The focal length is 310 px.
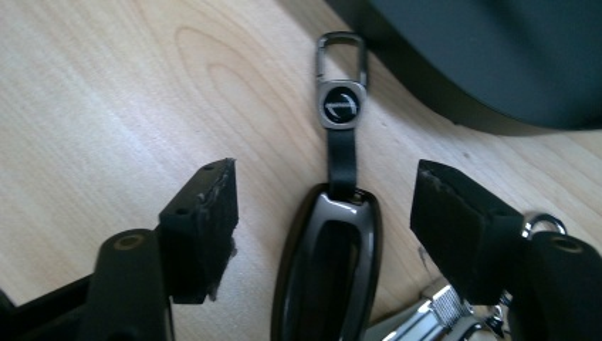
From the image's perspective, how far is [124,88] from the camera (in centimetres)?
13.6

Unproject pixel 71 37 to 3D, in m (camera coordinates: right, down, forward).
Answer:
(-0.101, -0.059, 0.136)

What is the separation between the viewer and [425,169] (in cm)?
9.1

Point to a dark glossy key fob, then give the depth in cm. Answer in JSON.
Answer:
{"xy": [330, 270], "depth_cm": 12.7}

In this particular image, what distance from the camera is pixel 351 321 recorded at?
12.5cm

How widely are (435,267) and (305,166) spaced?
74mm

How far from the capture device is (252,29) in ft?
0.447

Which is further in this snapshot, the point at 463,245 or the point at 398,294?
the point at 398,294

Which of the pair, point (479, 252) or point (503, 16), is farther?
point (503, 16)

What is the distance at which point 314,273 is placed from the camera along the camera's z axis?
0.416 feet

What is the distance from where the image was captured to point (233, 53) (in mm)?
136

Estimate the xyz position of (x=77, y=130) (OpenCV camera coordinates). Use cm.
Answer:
(-9.9, -1.8, 13.6)

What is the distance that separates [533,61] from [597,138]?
4.7 cm

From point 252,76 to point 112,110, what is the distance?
6.4cm

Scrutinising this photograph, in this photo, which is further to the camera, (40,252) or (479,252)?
(40,252)

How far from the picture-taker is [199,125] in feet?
0.449

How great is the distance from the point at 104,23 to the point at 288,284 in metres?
0.139

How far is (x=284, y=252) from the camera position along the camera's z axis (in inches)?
5.21

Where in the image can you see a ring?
[544, 219]

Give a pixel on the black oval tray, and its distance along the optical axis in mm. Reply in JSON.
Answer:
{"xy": [455, 107], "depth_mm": 123}
